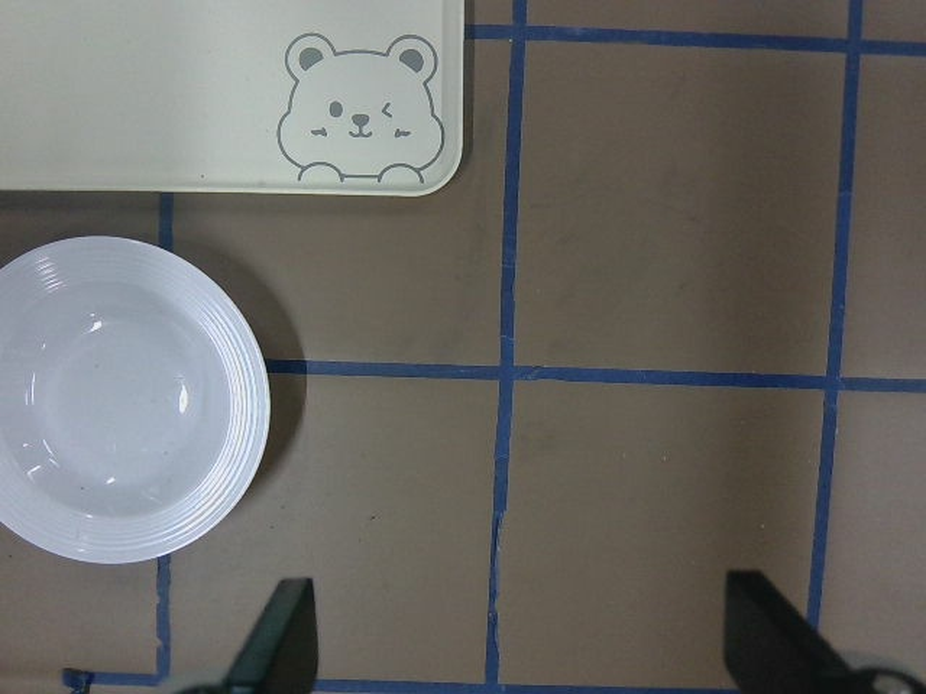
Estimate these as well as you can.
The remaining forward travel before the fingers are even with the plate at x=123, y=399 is 320 millimeters.
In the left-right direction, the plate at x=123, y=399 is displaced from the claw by 258 millimeters to the left.
